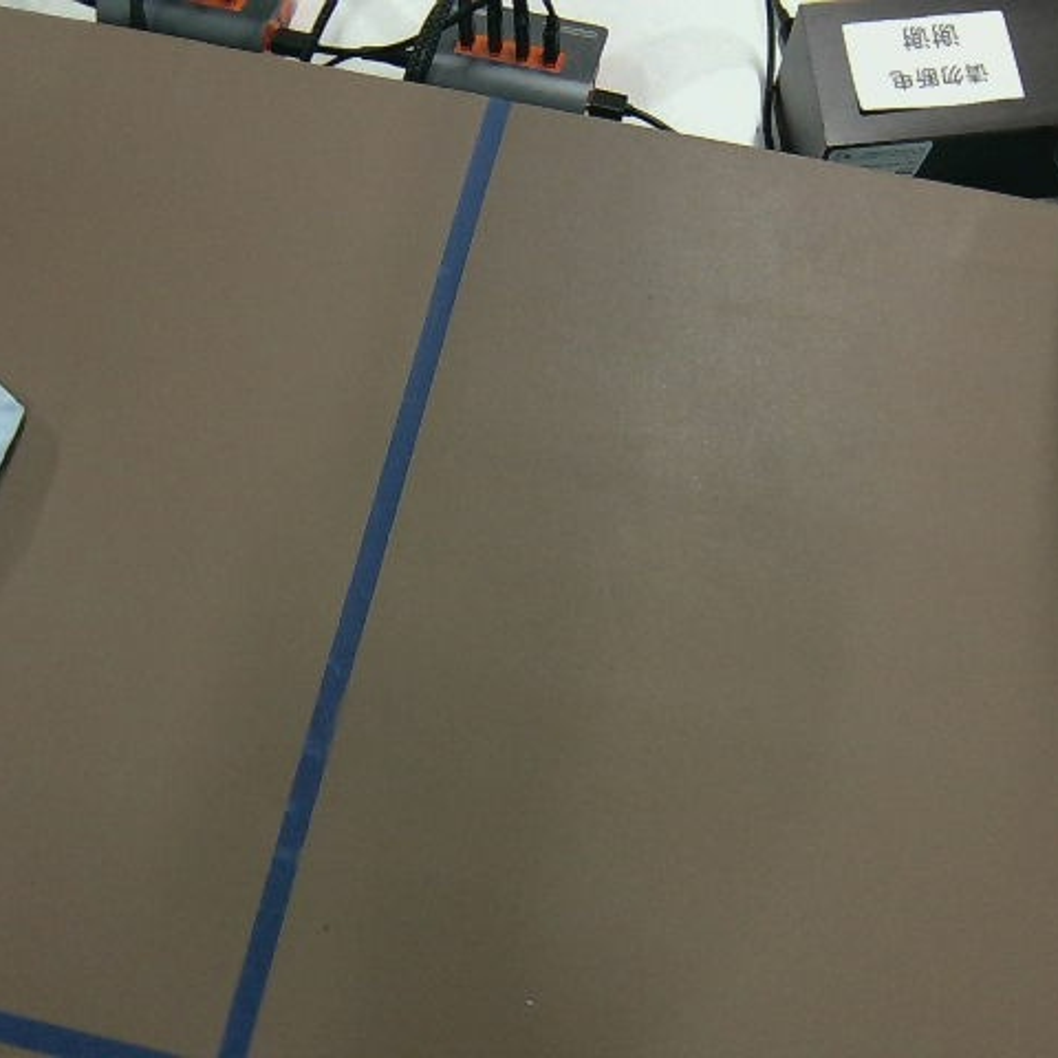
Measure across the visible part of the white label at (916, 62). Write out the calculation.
True span ≈ 8.0 cm
Endpoints: (851, 69), (1013, 54)
Apparent span = √((1013 - 851)² + (69 - 54)²) = 163 px
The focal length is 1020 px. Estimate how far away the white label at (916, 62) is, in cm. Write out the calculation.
Depth = focal length × true span / apparent span = 1020 × 8.0 / 163 = 50.1 cm
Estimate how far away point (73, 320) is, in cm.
42.1
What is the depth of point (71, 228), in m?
0.431
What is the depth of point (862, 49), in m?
0.492
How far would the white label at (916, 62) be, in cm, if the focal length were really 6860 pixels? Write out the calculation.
Depth = focal length × true span / apparent span = 6860 × 8.0 / 163 = 336.7 cm
